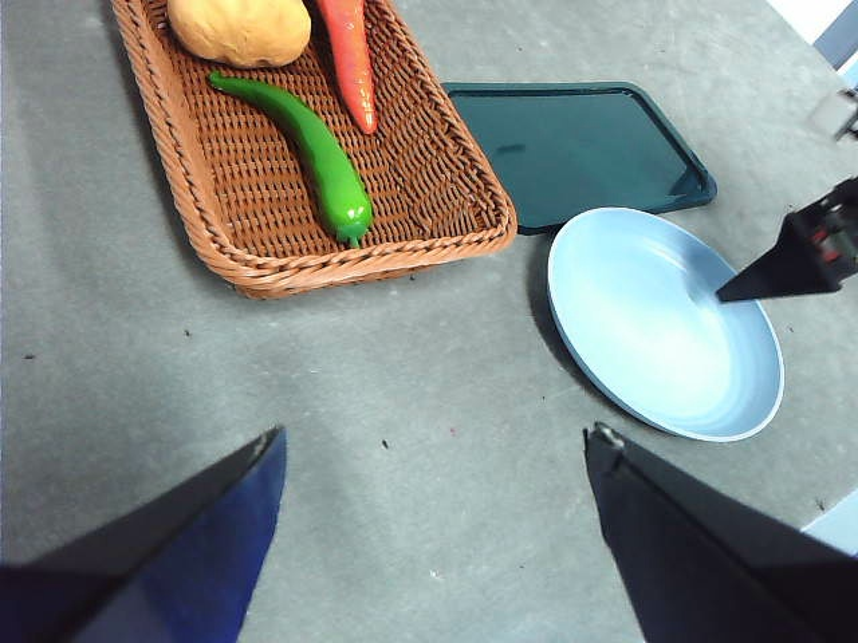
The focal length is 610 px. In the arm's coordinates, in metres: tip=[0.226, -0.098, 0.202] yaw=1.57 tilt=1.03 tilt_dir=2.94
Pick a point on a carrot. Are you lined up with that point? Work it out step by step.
Carrot: at (351, 60)
Spot straight below the gripper: (305, 623)
Offset right in the image ≈ -0.022 m (as if seen from straight overhead; perspective puts the point's pixel right of the landing spot)
Offset up in the image ≈ 0.356 m
Image right, in the arm's axes = (cos(yaw), sin(yaw)) = (cos(1.57), sin(1.57)) = (0.001, 1.000)
Image up, in the arm's axes = (-sin(yaw), cos(yaw)) = (-1.000, 0.001)
Move = offset right · image right + offset up · image up = -0.022 · (0.001, 1.000) + 0.356 · (-1.000, 0.001) = (-0.356, -0.022) m
Goal = tip + move = (0.226, -0.098) + (-0.356, -0.022) = (-0.130, -0.120) m
Distance to move = √((-0.356)² + (-0.022)²) = 0.357 m
Lined up (within 0.02 m)? 0.357 ≥ 0.02, so no
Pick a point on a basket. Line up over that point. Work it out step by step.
Basket: at (189, 201)
Spot straight below the gripper: (305, 623)
Offset right in the image ≈ -0.091 m
Offset up in the image ≈ 0.174 m
Image right, in the arm's axes = (cos(yaw), sin(yaw)) = (cos(1.57), sin(1.57)) = (0.001, 1.000)
Image up, in the arm's axes = (-sin(yaw), cos(yaw)) = (-1.000, 0.001)
Move = offset right · image right + offset up · image up = -0.091 · (0.001, 1.000) + 0.174 · (-1.000, 0.001) = (-0.174, -0.091) m
Goal = tip + move = (0.226, -0.098) + (-0.174, -0.091) = (0.052, -0.189) m
Distance to move = √((-0.174)² + (-0.091)²) = 0.196 m
Lined up already (within 0.02 m)? 0.196 ≥ 0.02, so no
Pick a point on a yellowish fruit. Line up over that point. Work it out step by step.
Yellowish fruit: at (239, 24)
Spot straight below the gripper: (305, 623)
Offset right in the image ≈ -0.098 m
Offset up in the image ≈ 0.339 m
Image right, in the arm's axes = (cos(yaw), sin(yaw)) = (cos(1.57), sin(1.57)) = (0.001, 1.000)
Image up, in the arm's axes = (-sin(yaw), cos(yaw)) = (-1.000, 0.001)
Move = offset right · image right + offset up · image up = -0.098 · (0.001, 1.000) + 0.339 · (-1.000, 0.001) = (-0.339, -0.098) m
Goal = tip + move = (0.226, -0.098) + (-0.339, -0.098) = (-0.113, -0.196) m
Distance to move = √((-0.339)² + (-0.098)²) = 0.353 m
Lined up already (within 0.02 m)? 0.353 ≥ 0.02, so no
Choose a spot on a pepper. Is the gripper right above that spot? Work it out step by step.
Pepper: at (335, 177)
Spot straight below the gripper: (305, 623)
Offset right in the image ≈ -0.021 m (as if seen from straight overhead; perspective puts the point's pixel right of the landing spot)
Offset up in the image ≈ 0.240 m
Image right, in the arm's axes = (cos(yaw), sin(yaw)) = (cos(1.57), sin(1.57)) = (0.001, 1.000)
Image up, in the arm's axes = (-sin(yaw), cos(yaw)) = (-1.000, 0.001)
Move = offset right · image right + offset up · image up = -0.021 · (0.001, 1.000) + 0.240 · (-1.000, 0.001) = (-0.240, -0.021) m
Goal = tip + move = (0.226, -0.098) + (-0.240, -0.021) = (-0.014, -0.119) m
Distance to move = √((-0.240)² + (-0.021)²) = 0.241 m
Lined up (within 0.02 m)? 0.241 ≥ 0.02, so no
